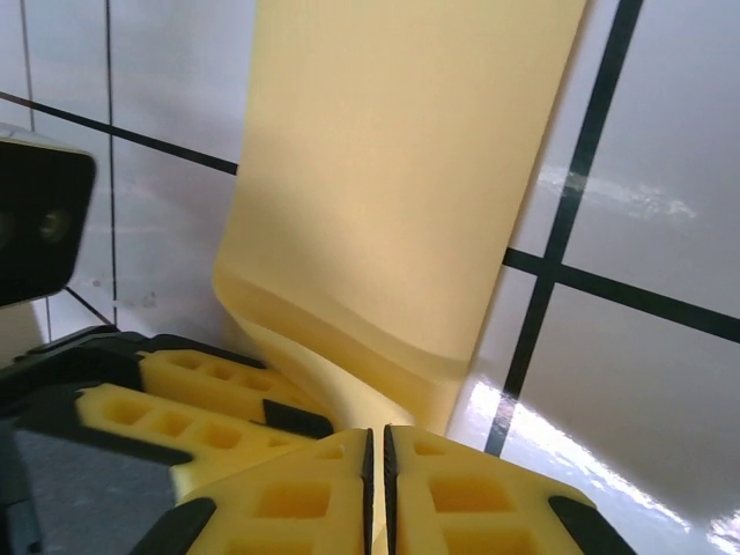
> Do you think point (x=657, y=112) or point (x=266, y=279) is closer to the camera?
A. point (x=266, y=279) B. point (x=657, y=112)
B.
> Tell me the distance between the camera and point (x=613, y=82).
A. 163 millimetres B. 81 millimetres
B.
> For the log: distance between point (x=113, y=298) and point (x=271, y=360)?
A. 15 millimetres B. 124 millimetres C. 31 millimetres D. 62 millimetres
B.
> Depth comparison between point (x=113, y=298) and point (x=530, y=235): which is farther?
A. point (x=113, y=298) B. point (x=530, y=235)
A.
> Point (x=271, y=360) or point (x=509, y=150), which one's closer?
A. point (x=271, y=360) B. point (x=509, y=150)
B.
